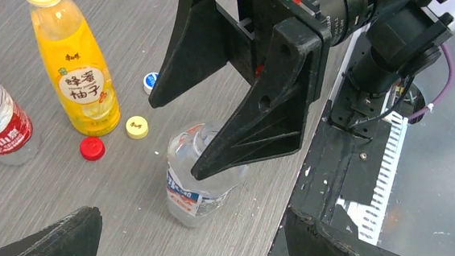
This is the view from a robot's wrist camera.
Query: does the orange juice bottle at [72, 57] fall within 0.53 metres of gripper tips
A. No
B. Yes
Result: B
Query: does the red cap at [92, 146] fall within 0.71 metres of gripper tips
A. Yes
B. No
Result: A
